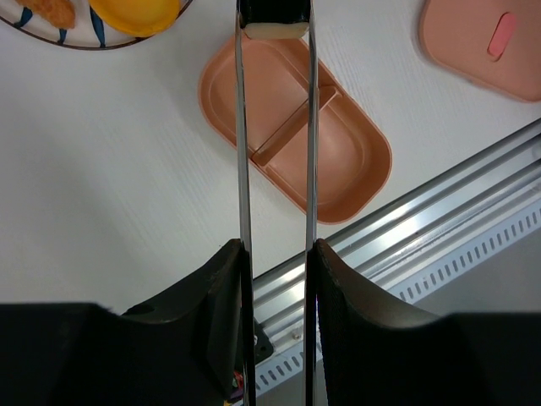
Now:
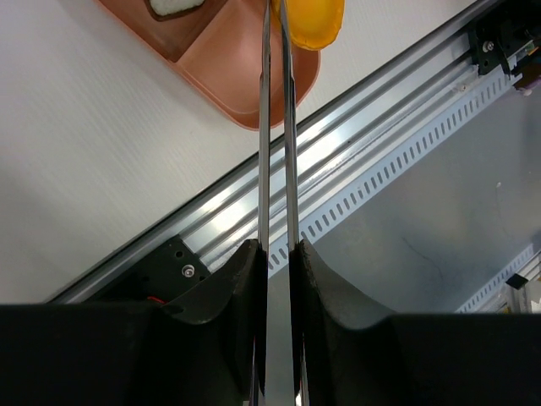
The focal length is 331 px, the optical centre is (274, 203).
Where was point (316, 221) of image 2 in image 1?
hidden
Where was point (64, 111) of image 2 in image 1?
[173, 196]
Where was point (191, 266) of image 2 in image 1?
[255, 337]
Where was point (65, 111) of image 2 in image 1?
[174, 196]
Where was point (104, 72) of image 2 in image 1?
[208, 168]
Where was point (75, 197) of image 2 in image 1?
[170, 264]
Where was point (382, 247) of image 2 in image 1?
hidden
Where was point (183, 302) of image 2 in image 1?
on the gripper
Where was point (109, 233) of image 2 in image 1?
hidden
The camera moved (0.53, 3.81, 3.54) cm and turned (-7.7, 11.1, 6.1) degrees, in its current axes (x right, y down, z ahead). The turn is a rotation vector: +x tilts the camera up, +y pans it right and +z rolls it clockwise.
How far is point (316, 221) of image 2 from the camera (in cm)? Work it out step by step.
Same point in image 1: hidden, so can't triangulate
Depth by eye ≈ 39.8 cm
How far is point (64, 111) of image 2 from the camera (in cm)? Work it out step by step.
Same point in image 1: (173, 196)
Lens distortion: small
Corrected for the turn = (173, 196) rotated by (7.7, -11.1, -6.1) degrees = (93, 164)
Parallax in y = 164 - 111 = 53 px
Pixels from centre = 164 - 203 = -39 px
Depth = (focal length · move down - pixels from centre · move ahead) / parallax = (331 · 3.81 - (-39) · 3.54) / 53 = (1261.11 - (-138.06)) / 53 = 1399.17 / 53 = 26.4 cm
